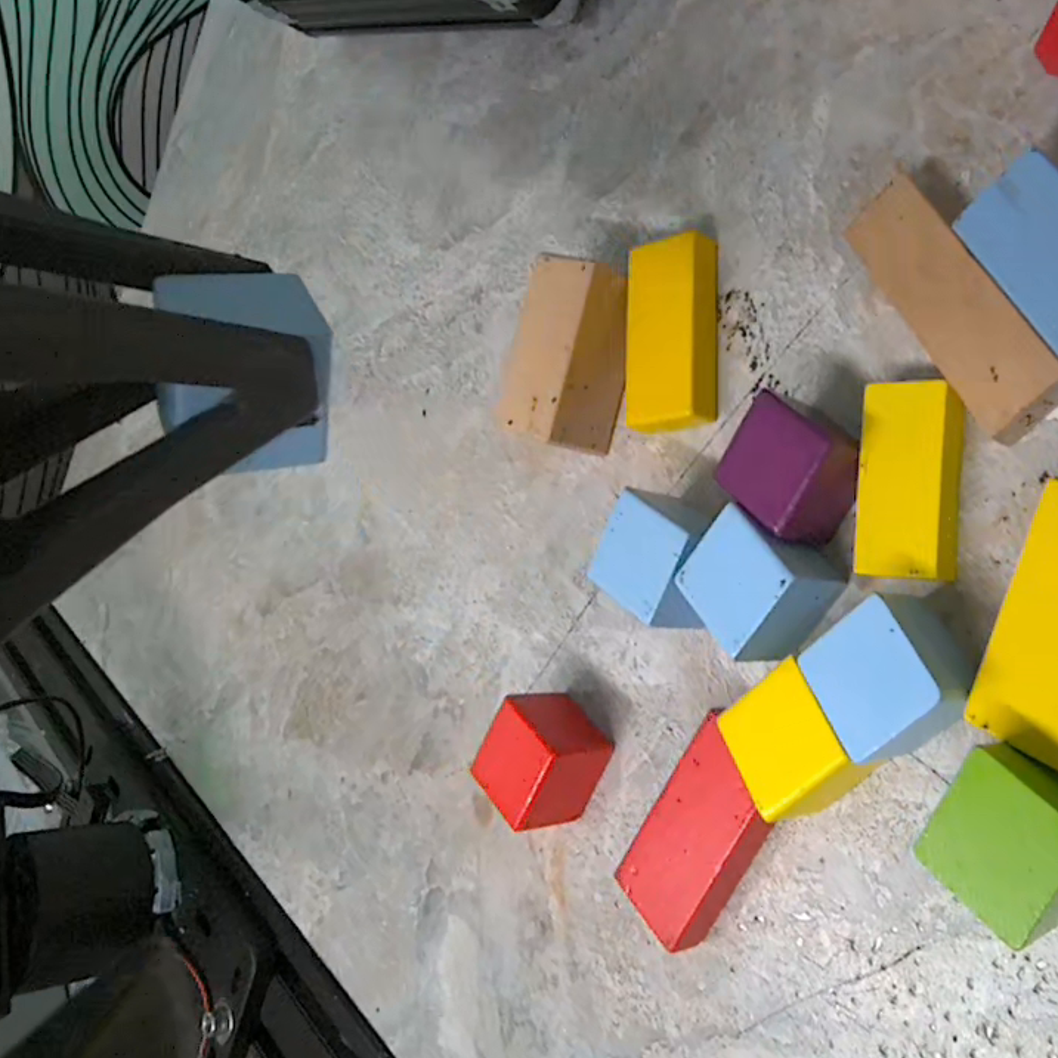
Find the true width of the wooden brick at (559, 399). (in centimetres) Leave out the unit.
3.8
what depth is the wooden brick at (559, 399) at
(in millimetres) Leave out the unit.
335
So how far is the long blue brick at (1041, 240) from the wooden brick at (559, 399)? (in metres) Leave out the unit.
0.157
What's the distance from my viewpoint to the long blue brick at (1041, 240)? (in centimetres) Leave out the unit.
25.6
